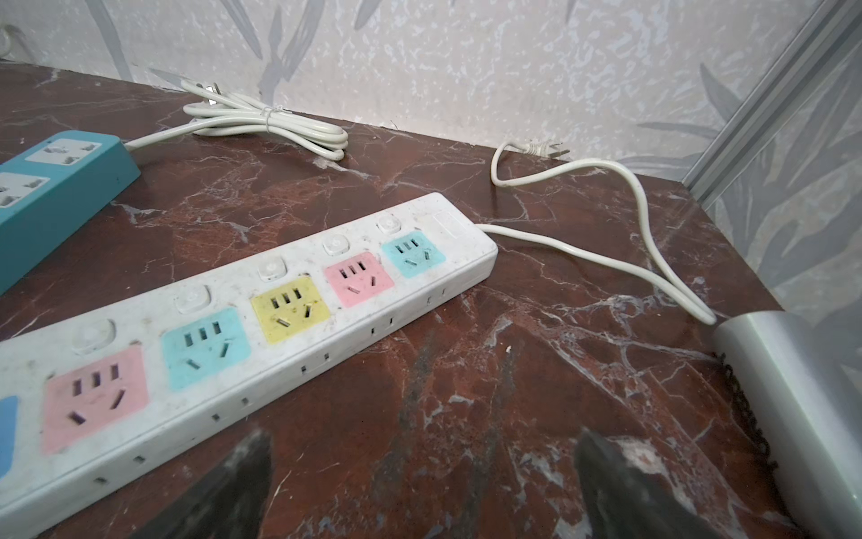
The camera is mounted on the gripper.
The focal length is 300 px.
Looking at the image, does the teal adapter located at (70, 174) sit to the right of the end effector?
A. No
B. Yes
A
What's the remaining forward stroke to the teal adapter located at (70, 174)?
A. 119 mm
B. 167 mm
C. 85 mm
B
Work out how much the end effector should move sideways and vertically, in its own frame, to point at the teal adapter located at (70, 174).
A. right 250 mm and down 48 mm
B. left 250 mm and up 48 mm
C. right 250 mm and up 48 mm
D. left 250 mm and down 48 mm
B
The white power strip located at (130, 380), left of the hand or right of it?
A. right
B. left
B
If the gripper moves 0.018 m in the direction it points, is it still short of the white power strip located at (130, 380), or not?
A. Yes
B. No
A
